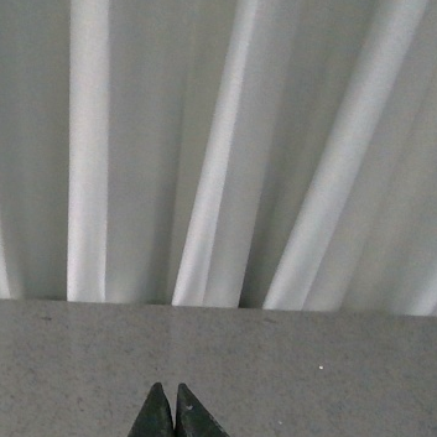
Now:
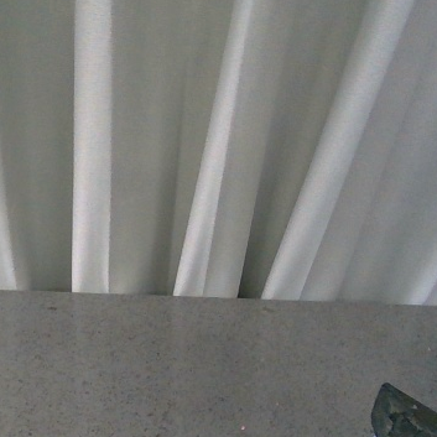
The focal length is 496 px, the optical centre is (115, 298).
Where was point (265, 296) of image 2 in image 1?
[267, 306]
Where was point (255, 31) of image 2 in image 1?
[260, 33]
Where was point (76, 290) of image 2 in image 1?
[71, 299]
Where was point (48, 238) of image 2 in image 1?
[43, 245]
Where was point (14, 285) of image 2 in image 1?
[7, 293]
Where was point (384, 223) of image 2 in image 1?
[390, 232]
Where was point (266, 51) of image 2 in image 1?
[271, 53]
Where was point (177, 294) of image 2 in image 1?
[176, 303]
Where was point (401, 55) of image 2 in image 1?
[412, 58]
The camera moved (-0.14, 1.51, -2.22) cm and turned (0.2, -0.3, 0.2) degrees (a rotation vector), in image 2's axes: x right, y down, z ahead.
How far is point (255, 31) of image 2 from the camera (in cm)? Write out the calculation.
Match in image 1: (260, 33)
Lens distortion: small
With the camera's turn undone = (260, 33) rotated by (-0.2, 0.3, -0.2) degrees = (262, 34)
Disparity in x = 262 - 255 = 7 px, too small to triangulate
Depth ≈ 47.0 cm
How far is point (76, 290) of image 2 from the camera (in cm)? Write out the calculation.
Match in image 1: (71, 299)
Lens distortion: small
With the camera's turn undone = (71, 299) rotated by (-0.2, 0.3, -0.2) degrees = (74, 301)
Disparity in y = 301 - 290 = 11 px
Pixels from centre = 301 - 298 = 3 px
Depth = (focal length × move down - pixels from centre × move ahead) / disparity = (496 × 1.51 - 3 × (-2.22)) / 11 = (748.96 - (-6.66)) / 11 = 755.62 / 11 = 68.7 cm
